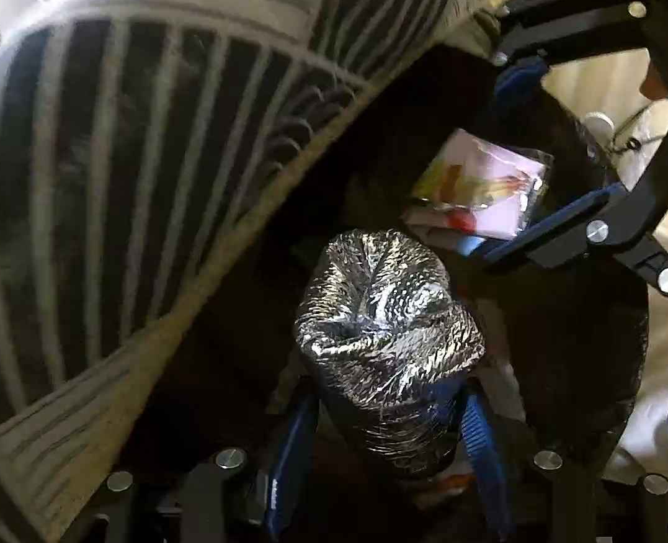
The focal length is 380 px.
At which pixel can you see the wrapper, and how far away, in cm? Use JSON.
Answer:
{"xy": [487, 186], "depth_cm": 14.1}

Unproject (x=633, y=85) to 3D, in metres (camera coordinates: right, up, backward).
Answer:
(0.731, 0.493, -0.653)

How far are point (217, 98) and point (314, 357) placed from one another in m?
0.061

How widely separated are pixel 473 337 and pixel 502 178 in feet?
0.255

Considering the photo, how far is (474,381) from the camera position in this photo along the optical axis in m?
0.104

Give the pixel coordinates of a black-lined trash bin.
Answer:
(587, 422)

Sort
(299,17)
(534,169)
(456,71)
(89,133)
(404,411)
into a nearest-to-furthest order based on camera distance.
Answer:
1. (89,133)
2. (299,17)
3. (404,411)
4. (534,169)
5. (456,71)

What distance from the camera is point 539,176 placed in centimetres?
13.4

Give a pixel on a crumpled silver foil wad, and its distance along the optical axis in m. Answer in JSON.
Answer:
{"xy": [388, 341], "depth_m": 0.087}

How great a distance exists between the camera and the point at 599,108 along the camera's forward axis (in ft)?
2.568

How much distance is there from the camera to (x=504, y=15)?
0.124 meters

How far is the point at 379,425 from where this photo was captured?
9.4cm

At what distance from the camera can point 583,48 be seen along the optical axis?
102 mm

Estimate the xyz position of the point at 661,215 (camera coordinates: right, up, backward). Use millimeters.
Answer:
(94, 18, -80)

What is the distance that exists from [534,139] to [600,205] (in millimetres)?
50

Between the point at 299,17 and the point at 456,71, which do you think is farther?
the point at 456,71

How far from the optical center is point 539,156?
0.135 meters

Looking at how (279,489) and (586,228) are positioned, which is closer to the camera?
(279,489)

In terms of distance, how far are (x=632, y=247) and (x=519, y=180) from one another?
0.188 ft

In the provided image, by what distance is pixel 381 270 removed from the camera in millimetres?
99
